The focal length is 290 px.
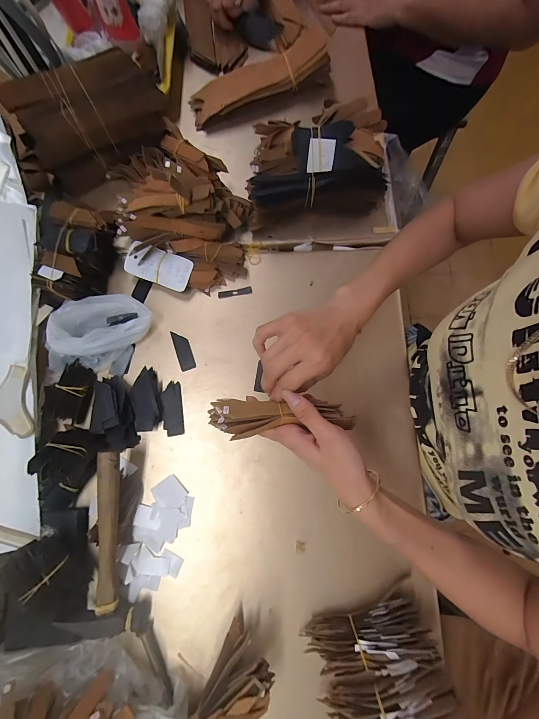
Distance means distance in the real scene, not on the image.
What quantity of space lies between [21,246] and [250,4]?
69.4 centimetres

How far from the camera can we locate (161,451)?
41.4cm

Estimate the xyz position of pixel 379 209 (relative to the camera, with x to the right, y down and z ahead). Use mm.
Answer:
(177, -242, 475)

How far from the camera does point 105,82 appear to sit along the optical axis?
423 millimetres

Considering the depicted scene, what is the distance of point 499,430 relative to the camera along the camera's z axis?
0.221 metres

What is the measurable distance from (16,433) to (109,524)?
0.172 m

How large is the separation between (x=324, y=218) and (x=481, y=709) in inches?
28.88

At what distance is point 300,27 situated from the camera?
57.8cm

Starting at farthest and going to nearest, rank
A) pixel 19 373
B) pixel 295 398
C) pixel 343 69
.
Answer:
pixel 343 69 → pixel 19 373 → pixel 295 398

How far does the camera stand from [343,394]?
17.20 inches

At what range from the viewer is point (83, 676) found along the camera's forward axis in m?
0.320

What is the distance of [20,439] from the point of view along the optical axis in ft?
1.247

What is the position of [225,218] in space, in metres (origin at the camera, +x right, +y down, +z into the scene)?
(-0.067, -0.218, 0.452)

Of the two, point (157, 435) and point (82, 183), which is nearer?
point (157, 435)

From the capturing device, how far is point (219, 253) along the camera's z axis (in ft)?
1.471

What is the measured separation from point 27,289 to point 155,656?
0.502m

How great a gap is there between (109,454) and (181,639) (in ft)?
0.816

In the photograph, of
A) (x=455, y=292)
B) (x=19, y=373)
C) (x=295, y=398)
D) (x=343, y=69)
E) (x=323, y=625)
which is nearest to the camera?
(x=295, y=398)

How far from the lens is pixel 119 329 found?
0.424 meters

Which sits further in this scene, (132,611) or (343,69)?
(343,69)

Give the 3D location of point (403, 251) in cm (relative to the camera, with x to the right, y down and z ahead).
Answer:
(15.8, -12.7, 34.5)

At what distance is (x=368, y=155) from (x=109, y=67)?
39.0 cm
